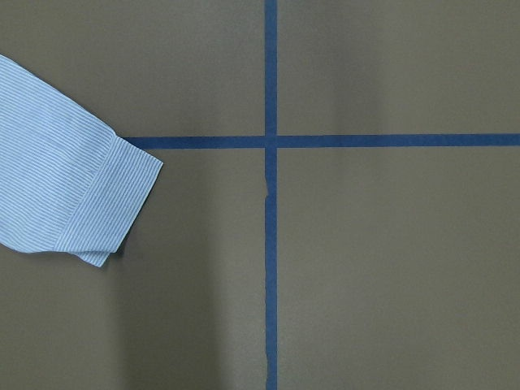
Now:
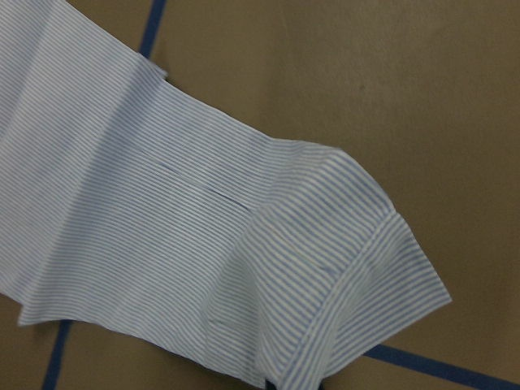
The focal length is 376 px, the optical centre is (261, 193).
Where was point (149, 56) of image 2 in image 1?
out of view
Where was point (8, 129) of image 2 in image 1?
out of view
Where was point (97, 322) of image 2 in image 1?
out of view
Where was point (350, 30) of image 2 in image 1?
out of view
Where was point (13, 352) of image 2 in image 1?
out of view
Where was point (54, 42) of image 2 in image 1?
out of view
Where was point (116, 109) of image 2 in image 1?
out of view
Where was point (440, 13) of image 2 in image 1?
out of view
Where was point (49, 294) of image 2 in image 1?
out of view
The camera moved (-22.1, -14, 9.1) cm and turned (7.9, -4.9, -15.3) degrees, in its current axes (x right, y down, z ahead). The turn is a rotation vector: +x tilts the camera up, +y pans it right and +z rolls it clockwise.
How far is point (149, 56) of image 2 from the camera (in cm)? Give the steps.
Match in image 1: out of view, so can't triangulate
Depth: about 26.8 cm
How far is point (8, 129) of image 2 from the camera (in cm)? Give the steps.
Match in image 1: out of view, so can't triangulate
Depth: about 27.3 cm
